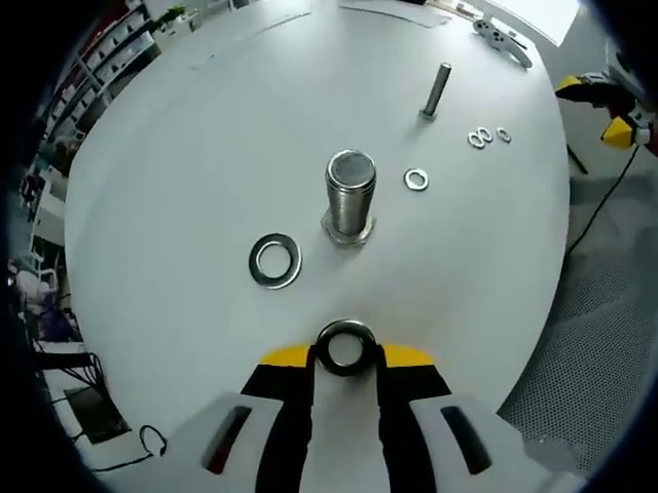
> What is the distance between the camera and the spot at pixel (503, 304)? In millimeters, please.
Roughly 127 mm from the viewpoint.
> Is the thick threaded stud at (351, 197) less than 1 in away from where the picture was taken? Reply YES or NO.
NO
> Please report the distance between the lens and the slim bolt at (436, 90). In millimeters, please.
The camera is 130 mm from the slim bolt at (436, 90).
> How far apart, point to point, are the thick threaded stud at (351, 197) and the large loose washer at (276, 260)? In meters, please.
Somewhere around 0.077 m.
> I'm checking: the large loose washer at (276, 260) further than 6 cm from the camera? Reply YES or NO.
YES
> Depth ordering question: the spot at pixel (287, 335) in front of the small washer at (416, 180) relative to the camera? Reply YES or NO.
YES
